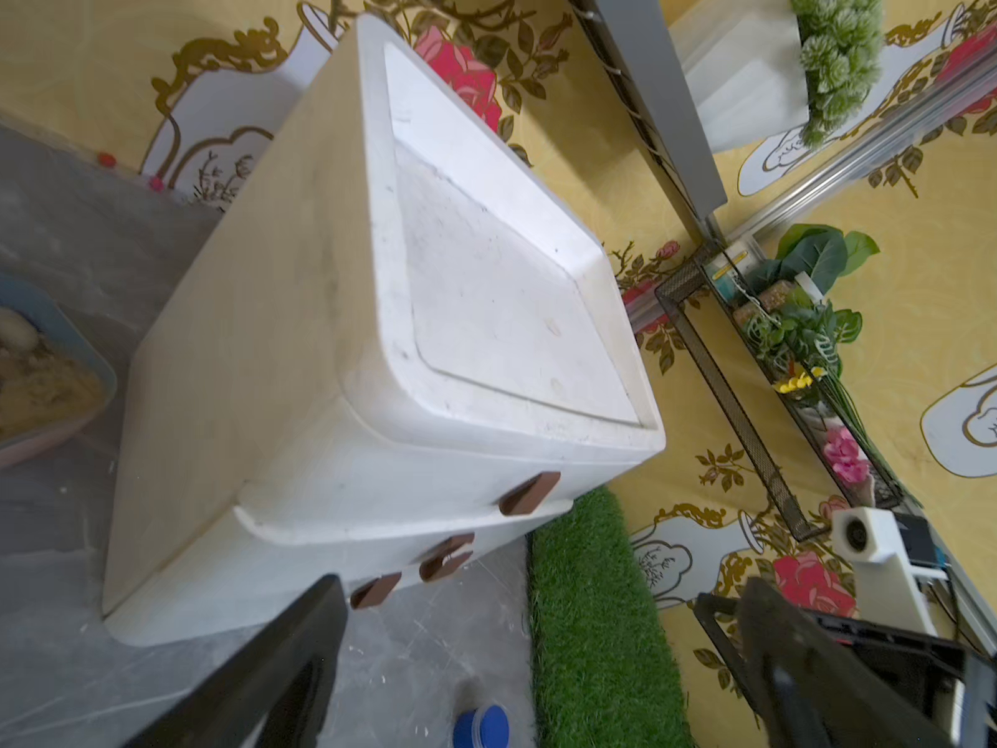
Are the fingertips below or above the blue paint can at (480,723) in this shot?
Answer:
Above.
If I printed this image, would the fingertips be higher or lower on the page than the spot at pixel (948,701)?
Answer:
Higher.
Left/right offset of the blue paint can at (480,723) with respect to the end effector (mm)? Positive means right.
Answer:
-44
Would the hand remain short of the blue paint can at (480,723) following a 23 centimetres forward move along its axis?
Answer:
No.
